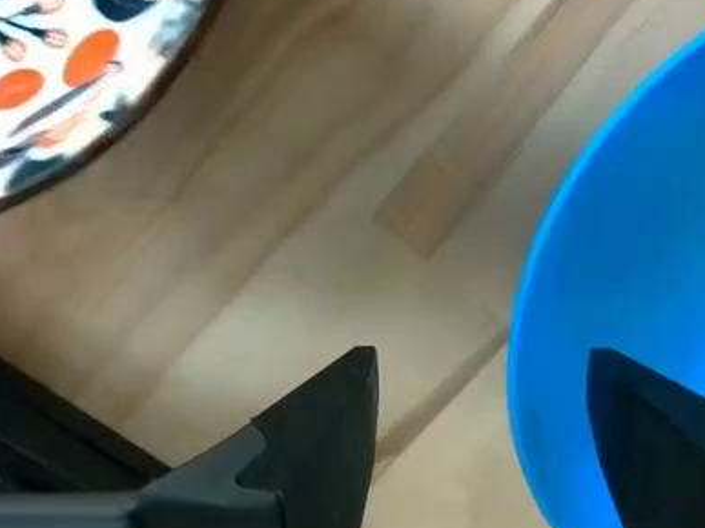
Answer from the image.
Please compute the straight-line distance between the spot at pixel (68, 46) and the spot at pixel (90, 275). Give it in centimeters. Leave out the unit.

5.5

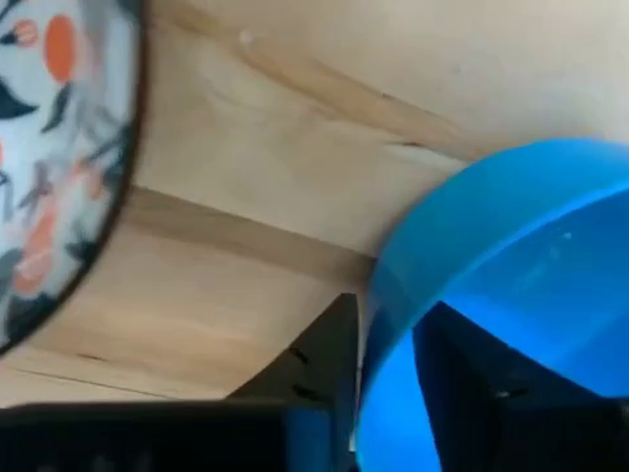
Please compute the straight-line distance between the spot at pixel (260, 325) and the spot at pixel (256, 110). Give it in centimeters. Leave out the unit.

7.0

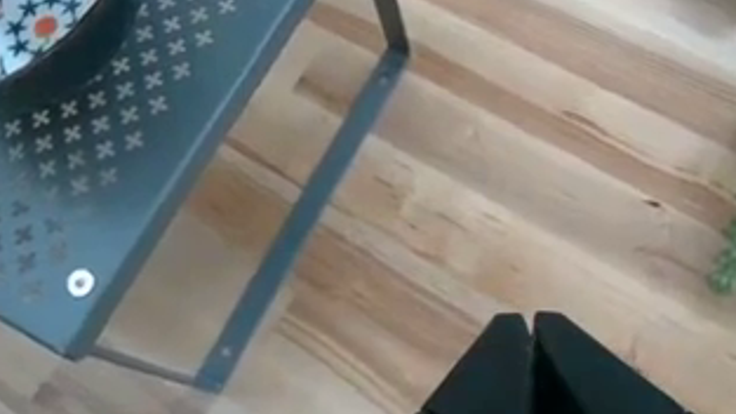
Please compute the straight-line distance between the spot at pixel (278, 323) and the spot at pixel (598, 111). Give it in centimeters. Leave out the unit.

20.6

